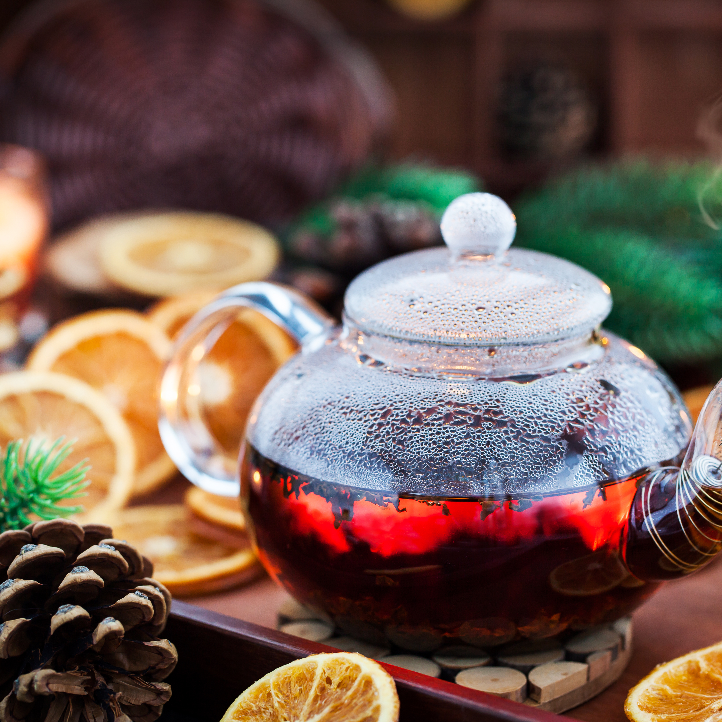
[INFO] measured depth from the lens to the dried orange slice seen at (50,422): 527 mm
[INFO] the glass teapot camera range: 401 mm
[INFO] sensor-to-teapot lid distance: 424 mm
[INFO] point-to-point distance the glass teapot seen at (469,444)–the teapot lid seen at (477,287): 48 mm
